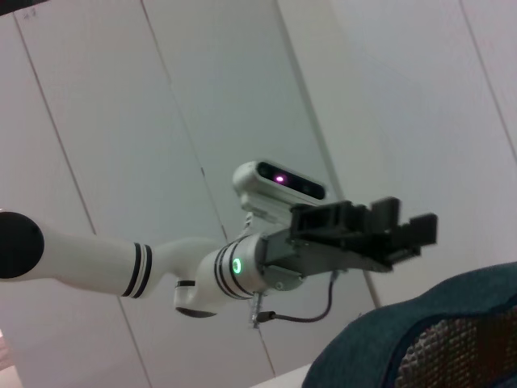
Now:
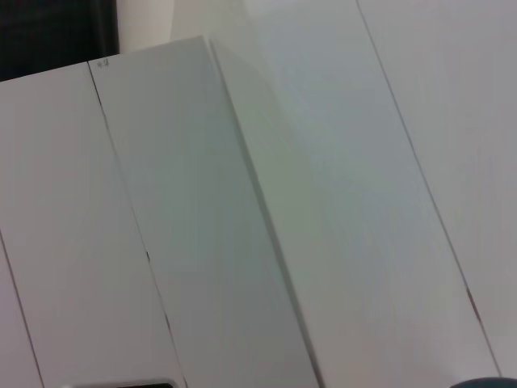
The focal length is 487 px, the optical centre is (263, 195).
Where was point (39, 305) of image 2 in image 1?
[105, 215]
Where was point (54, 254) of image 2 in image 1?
[115, 168]
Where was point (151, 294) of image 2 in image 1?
[206, 206]
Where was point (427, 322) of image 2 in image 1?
[481, 231]
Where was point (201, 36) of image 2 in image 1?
out of view
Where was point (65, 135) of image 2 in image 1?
[117, 51]
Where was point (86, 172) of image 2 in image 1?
[139, 89]
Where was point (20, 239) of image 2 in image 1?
[83, 155]
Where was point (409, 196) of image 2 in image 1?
[470, 104]
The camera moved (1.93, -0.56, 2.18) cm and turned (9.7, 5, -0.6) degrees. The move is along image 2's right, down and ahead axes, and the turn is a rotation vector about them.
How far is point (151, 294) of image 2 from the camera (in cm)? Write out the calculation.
In image 1: (206, 206)
Lens distortion: small
Corrected for the turn = (206, 206) rotated by (-9.7, -5, 0.6) degrees = (160, 290)
Parallax in x = 160 - 151 = 9 px, too small to triangulate
Depth: about 134.4 cm
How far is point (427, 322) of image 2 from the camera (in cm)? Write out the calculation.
In image 1: (481, 231)
Lens distortion: small
Corrected for the turn = (481, 231) rotated by (-9.7, -5, 0.6) degrees = (436, 315)
Parallax in x = 436 - 427 = 9 px, too small to triangulate
Depth: about 77.5 cm
